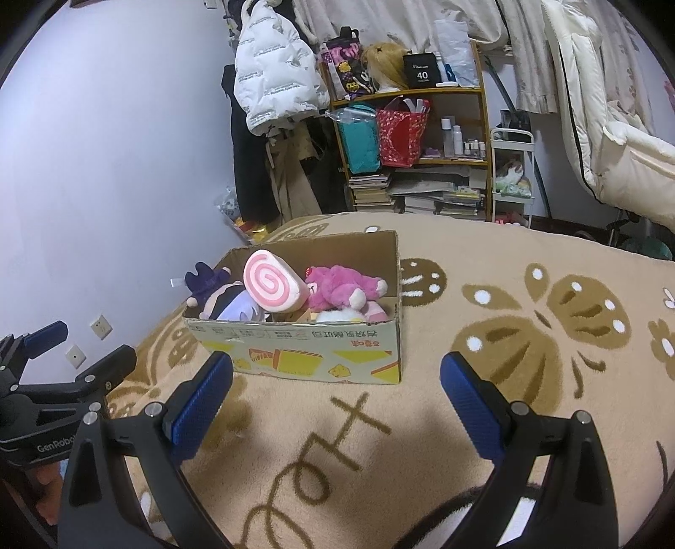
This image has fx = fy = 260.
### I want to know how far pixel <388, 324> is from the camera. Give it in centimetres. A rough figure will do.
20 cm

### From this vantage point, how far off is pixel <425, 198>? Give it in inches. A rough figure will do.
45 in

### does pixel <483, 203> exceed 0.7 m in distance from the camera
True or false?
True

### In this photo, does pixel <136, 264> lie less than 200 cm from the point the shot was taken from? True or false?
True

